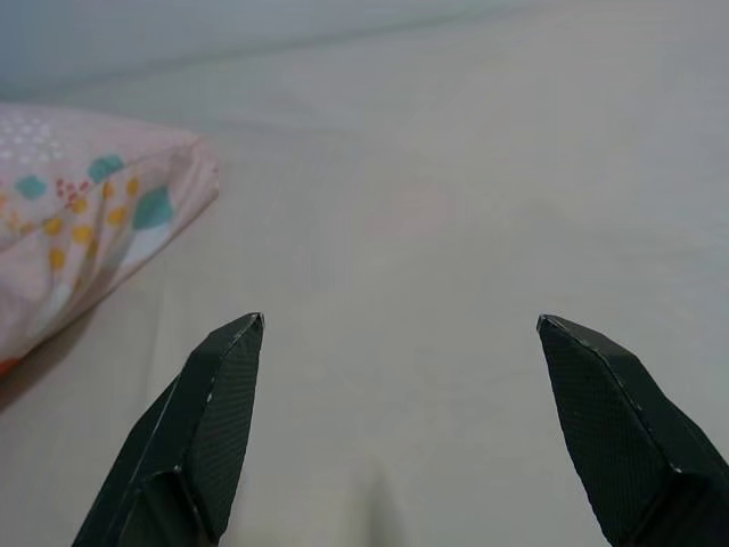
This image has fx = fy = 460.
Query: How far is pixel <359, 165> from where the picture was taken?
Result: Maybe 48.0 cm.
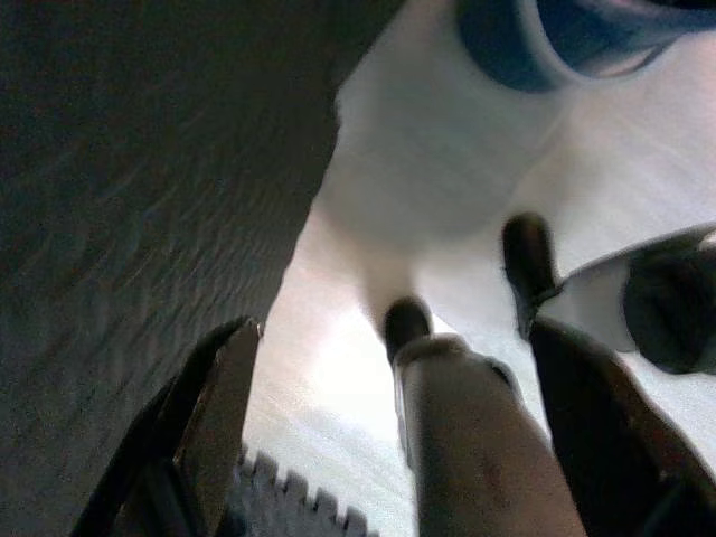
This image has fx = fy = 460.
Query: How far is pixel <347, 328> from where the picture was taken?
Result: Maybe 65.2 cm.
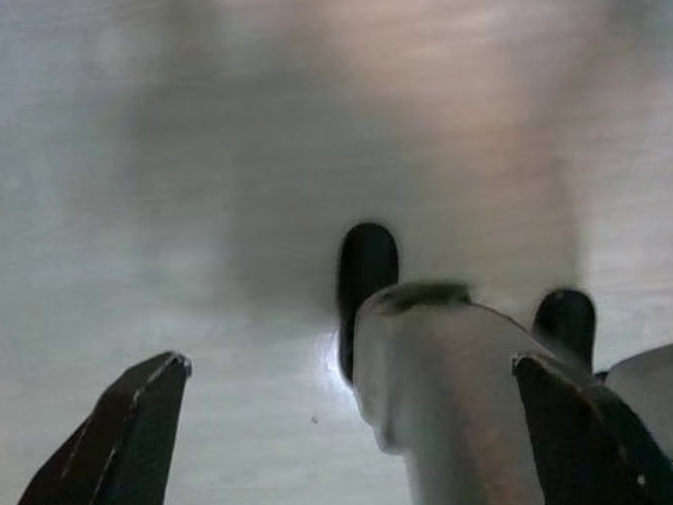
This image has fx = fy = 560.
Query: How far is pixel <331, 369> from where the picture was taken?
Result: Maybe 64.6 cm.
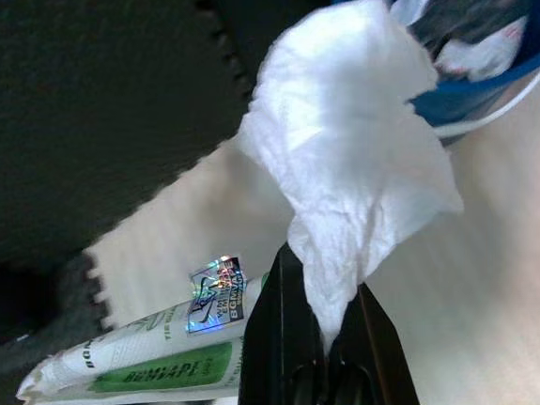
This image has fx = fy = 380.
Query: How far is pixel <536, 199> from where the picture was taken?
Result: Maybe 61.9 cm.
